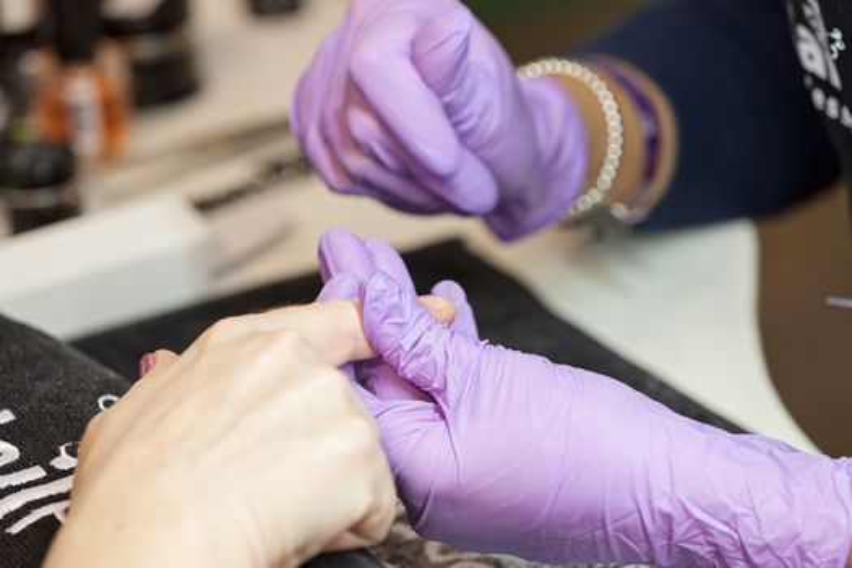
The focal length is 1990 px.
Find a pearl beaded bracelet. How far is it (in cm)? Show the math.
Location: (612, 133)
Opposite edges: (568, 60), (614, 216)
Size in the image = √((614 - 568)² + (216 - 60)²) = 163 px
Real size ≈ 6.6 cm
Distance from the camera = focal length · real size / size in the image = 1990 · 6.6 / 163 = 80.6 cm
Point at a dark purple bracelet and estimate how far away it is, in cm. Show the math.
Location: (646, 127)
Opposite edges: (622, 65), (646, 215)
Size in the image = √((646 - 622)² + (215 - 65)²) = 152 px
Real size ≈ 6.3 cm
Distance from the camera = focal length · real size / size in the image = 1990 · 6.3 / 152 = 82.5 cm
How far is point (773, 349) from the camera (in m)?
0.763
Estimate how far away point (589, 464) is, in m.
0.599
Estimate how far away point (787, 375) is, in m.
0.748
